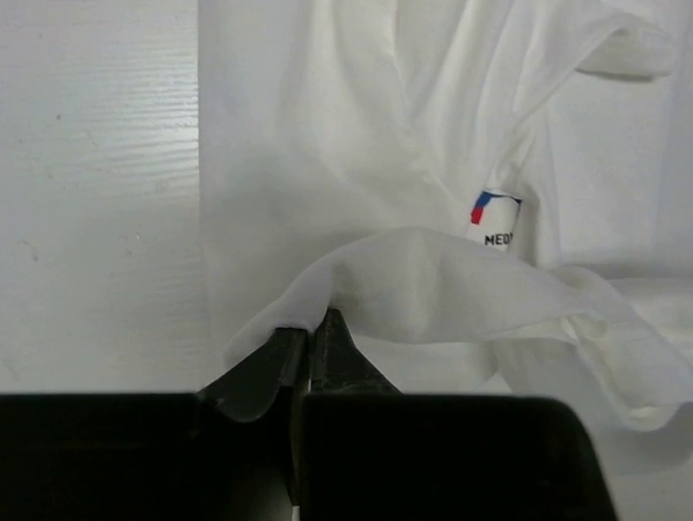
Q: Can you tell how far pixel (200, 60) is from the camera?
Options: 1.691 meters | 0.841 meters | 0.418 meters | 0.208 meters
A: 0.208 meters
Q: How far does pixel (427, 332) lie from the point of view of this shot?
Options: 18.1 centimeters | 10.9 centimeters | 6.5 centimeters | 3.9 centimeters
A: 18.1 centimeters
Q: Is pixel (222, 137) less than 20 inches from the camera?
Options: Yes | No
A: Yes
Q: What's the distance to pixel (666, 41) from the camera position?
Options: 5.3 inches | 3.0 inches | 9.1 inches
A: 9.1 inches
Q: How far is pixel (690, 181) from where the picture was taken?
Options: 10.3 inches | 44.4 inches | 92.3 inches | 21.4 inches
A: 10.3 inches
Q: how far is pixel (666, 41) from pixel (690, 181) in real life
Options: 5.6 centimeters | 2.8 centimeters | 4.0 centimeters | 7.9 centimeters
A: 7.9 centimeters
